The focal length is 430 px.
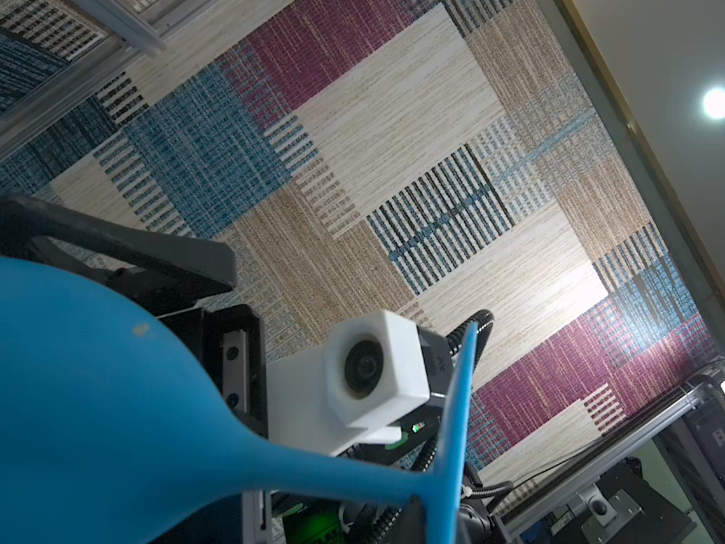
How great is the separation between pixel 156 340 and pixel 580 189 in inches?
29.83

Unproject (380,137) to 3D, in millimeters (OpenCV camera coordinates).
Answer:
(36, -214, 743)

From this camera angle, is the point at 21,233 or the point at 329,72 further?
the point at 329,72

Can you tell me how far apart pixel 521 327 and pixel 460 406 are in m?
0.701

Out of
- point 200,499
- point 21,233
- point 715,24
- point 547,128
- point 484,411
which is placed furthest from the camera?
point 715,24

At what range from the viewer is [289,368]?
203 millimetres

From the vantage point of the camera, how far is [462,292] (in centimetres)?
75.4

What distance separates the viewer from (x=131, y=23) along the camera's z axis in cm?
66.7

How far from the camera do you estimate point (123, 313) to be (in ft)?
0.376

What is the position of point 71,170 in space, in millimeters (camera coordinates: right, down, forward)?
(-471, -155, 805)

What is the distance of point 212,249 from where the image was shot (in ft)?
0.641

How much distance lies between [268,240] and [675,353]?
78.9cm

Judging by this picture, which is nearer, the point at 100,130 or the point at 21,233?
the point at 21,233

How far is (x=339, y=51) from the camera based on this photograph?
0.739 metres

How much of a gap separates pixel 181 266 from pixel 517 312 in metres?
0.674

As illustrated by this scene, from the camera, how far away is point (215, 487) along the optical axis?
10.3 cm

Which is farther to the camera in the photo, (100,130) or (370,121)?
(100,130)

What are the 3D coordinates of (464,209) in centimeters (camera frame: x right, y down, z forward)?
(18.3, -10.4, 73.8)

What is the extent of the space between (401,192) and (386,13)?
275mm

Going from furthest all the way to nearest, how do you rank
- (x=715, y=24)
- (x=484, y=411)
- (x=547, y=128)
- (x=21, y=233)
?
(x=715, y=24) → (x=484, y=411) → (x=547, y=128) → (x=21, y=233)

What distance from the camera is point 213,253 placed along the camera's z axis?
0.643 feet

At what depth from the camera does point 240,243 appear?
78.8 cm

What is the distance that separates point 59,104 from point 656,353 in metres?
1.107
